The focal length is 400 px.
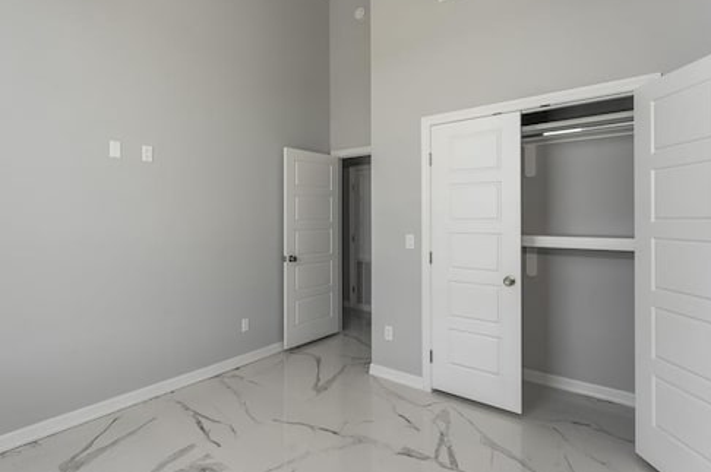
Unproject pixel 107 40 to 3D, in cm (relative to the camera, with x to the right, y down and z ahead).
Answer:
(-184, -145, 276)

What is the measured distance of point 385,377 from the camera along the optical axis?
144 inches

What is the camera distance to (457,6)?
3.17 meters

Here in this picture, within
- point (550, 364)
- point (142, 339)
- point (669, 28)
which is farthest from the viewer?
point (550, 364)

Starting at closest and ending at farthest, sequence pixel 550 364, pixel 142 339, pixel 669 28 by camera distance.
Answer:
1. pixel 669 28
2. pixel 142 339
3. pixel 550 364

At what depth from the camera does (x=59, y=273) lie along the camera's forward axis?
2557mm

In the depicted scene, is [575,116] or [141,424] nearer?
[141,424]

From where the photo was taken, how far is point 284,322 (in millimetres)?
4287

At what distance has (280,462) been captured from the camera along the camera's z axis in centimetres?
230

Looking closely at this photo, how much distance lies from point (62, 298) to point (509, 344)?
313cm

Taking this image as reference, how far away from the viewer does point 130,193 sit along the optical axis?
2949mm

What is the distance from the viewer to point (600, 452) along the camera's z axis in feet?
8.47

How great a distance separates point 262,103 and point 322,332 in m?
2.68

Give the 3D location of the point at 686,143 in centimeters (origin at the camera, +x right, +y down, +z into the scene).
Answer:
(159, -45, 211)

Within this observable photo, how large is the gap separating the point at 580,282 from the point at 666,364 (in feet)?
4.07

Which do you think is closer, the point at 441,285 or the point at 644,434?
the point at 644,434

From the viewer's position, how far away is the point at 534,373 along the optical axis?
372cm

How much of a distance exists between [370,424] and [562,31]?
2.93 m

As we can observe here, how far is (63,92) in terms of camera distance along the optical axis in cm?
252

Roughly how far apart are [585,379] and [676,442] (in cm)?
126

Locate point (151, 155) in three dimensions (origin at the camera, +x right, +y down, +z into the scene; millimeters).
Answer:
(-1657, -652, 3079)

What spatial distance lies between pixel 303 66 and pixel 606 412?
13.9ft
